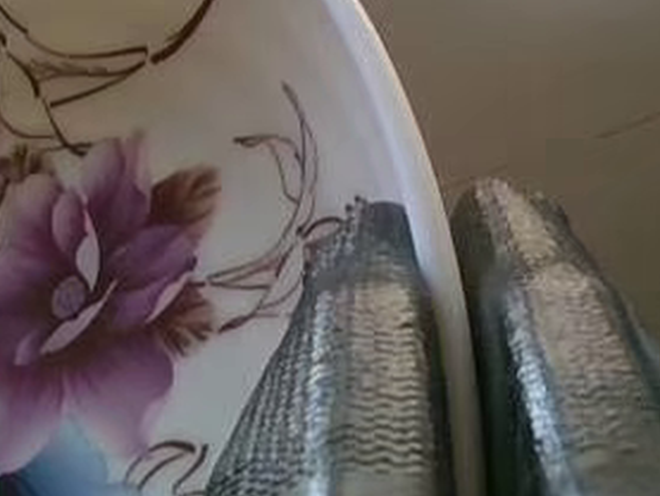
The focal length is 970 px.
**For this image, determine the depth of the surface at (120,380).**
approx. 13.3 centimeters

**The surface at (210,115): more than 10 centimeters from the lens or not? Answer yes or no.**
yes

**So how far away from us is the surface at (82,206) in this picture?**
approx. 14.5 centimeters

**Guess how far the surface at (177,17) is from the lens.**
approx. 13.4 centimeters

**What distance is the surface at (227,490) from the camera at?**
approx. 6.5 centimeters

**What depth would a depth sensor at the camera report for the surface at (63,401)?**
approx. 13.6 centimeters

